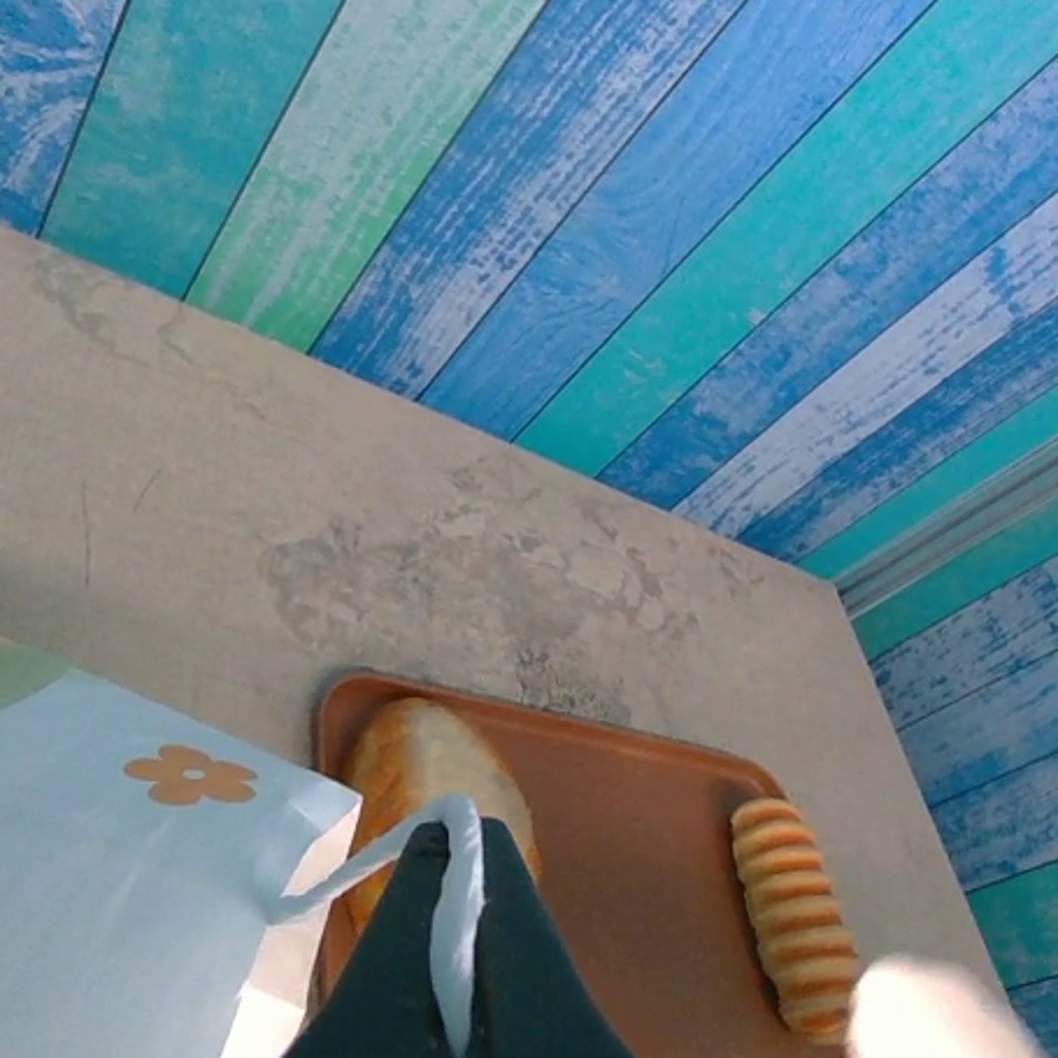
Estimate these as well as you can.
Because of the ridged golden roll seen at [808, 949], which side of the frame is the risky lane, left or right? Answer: right
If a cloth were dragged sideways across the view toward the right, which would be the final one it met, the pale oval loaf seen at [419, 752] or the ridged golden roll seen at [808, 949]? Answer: the ridged golden roll
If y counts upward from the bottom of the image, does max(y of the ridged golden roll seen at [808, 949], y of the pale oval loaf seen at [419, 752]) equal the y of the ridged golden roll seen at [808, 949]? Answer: no
